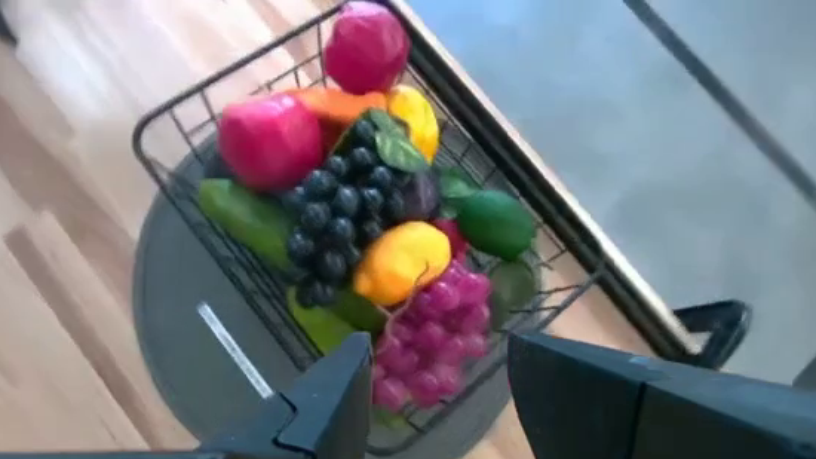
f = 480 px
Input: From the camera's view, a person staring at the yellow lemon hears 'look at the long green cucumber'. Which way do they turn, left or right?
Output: left
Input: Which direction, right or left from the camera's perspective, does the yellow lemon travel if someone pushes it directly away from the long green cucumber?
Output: right
